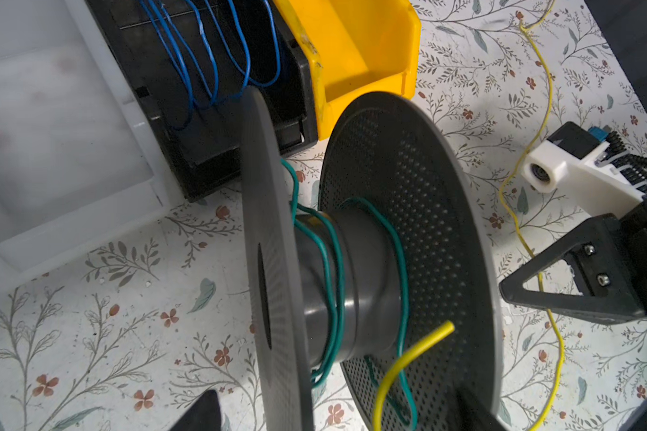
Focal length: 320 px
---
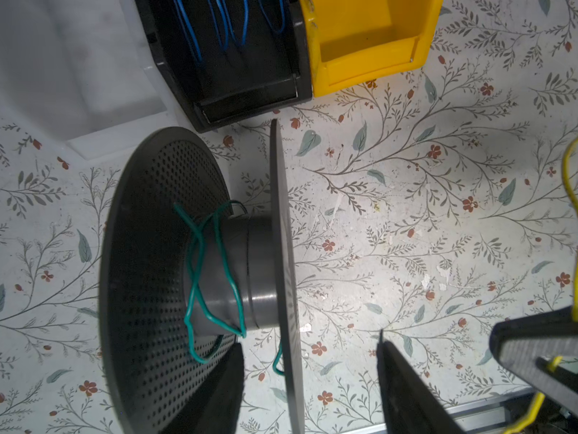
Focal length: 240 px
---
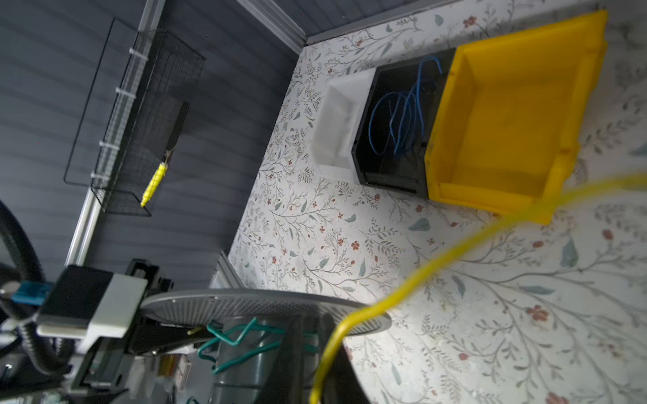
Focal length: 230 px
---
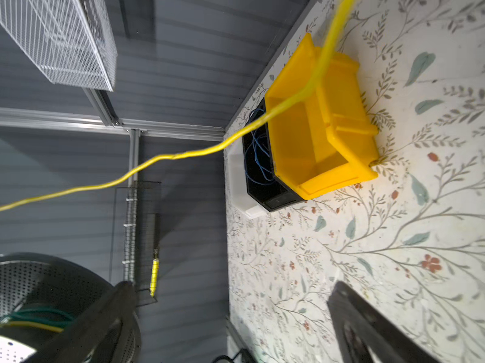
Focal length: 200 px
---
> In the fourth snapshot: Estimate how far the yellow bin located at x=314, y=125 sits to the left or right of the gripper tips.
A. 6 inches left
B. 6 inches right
B
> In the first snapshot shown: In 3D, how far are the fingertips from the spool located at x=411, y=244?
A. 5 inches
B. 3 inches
B
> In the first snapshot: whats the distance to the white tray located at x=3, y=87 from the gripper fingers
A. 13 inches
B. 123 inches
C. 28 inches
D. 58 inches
A
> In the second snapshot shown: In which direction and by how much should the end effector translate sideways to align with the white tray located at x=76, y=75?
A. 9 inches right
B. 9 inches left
B
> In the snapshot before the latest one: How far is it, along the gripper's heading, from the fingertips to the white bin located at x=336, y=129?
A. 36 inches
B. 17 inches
B
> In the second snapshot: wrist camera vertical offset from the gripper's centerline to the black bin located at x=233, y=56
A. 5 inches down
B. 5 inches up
B
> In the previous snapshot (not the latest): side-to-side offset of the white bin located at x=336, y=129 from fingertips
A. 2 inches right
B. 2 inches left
A
